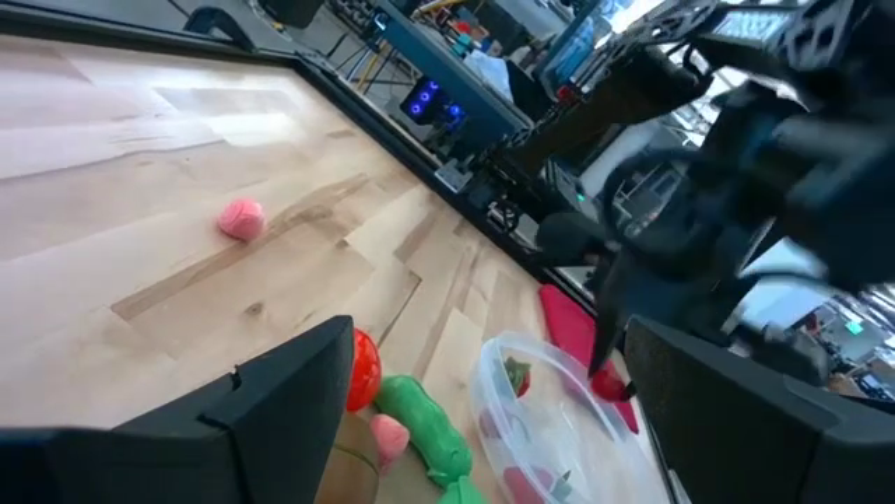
Considering only the vertical axis of the image, is the green elongated toy vegetable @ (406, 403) down or up from the pink ball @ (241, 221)? Down.
Is the green elongated toy vegetable positioned right of where the gripper is? True or false? False.
The green elongated toy vegetable: which way does the pink ball have to move to get there, right or left? Right.
